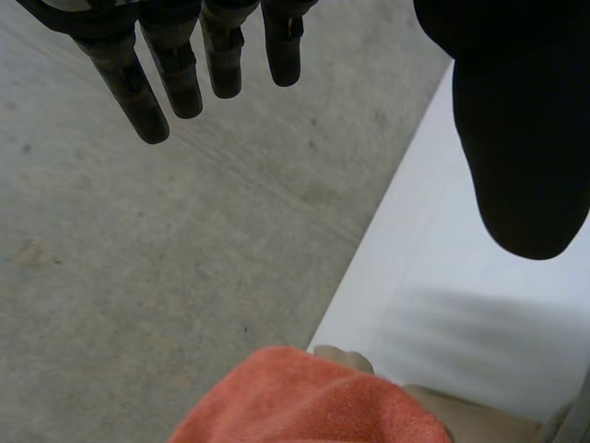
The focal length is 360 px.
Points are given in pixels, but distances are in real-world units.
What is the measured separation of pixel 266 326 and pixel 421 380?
298 millimetres

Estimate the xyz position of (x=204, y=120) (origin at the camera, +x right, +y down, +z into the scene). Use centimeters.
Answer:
(-14.1, -16.0, 55.5)

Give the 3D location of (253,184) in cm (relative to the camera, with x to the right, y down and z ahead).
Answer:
(-6.6, -6.3, 56.8)

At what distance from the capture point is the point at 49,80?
1.648 feet

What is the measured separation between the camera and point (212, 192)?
550 mm

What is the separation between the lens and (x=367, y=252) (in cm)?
55.5

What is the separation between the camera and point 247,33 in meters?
0.585

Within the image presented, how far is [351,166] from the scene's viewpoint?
2.016 feet

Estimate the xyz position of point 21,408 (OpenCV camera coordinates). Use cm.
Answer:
(-35.3, 23.7, 46.3)

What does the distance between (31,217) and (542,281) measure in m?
0.578

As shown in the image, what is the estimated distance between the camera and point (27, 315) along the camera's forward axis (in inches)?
18.61

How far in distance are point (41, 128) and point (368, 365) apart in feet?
1.704

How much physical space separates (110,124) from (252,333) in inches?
14.61

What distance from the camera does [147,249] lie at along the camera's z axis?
519 millimetres

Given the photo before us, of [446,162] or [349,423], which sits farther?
[446,162]

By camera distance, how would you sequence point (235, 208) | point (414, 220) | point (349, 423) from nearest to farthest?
point (349, 423) < point (414, 220) < point (235, 208)

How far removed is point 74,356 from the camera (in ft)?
1.584

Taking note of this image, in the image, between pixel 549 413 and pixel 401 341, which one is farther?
pixel 401 341

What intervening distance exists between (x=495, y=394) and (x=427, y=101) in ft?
1.838

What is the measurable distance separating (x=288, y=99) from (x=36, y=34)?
14.45 inches

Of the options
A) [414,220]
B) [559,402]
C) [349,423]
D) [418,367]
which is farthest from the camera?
[414,220]

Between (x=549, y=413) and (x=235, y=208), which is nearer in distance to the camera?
(x=549, y=413)

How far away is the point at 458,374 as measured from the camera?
0.268 m
